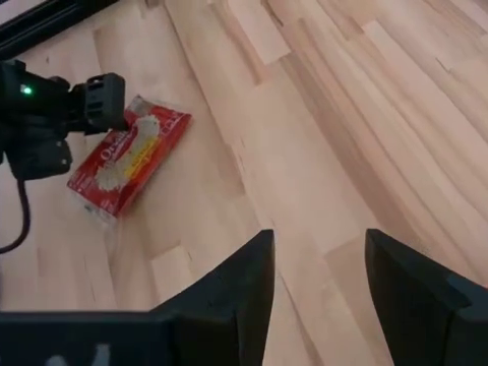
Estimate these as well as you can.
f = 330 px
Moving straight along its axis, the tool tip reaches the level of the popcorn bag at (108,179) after 0.30 m.
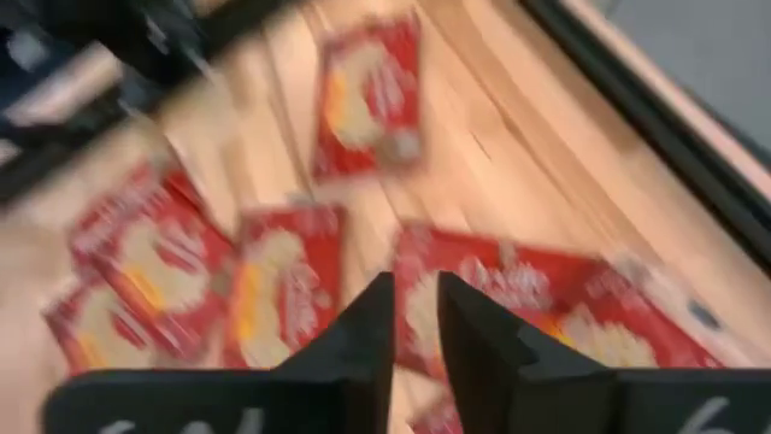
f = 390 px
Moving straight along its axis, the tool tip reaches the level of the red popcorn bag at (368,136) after 0.26 m.
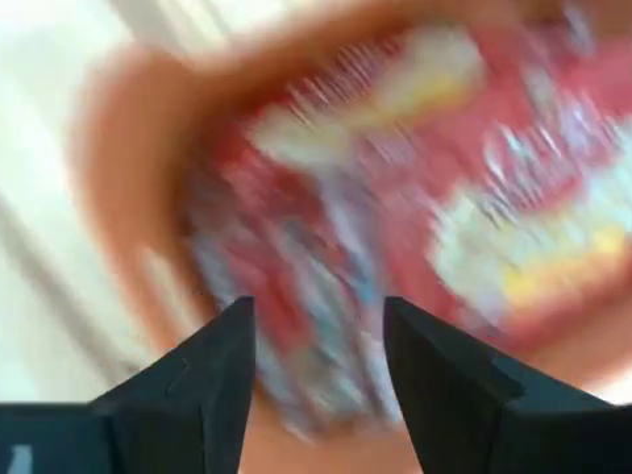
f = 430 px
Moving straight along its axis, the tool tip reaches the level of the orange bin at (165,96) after 0.16 m.
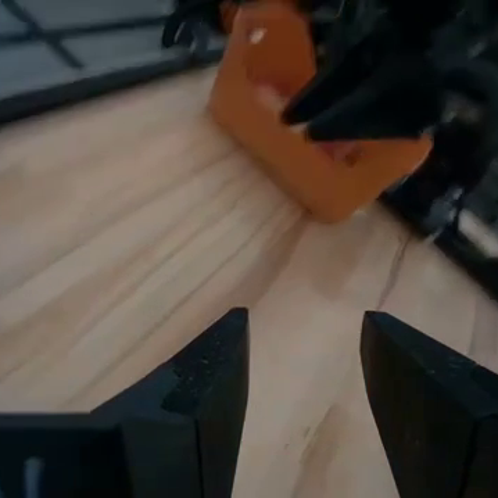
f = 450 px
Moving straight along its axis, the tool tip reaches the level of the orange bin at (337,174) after 0.42 m.
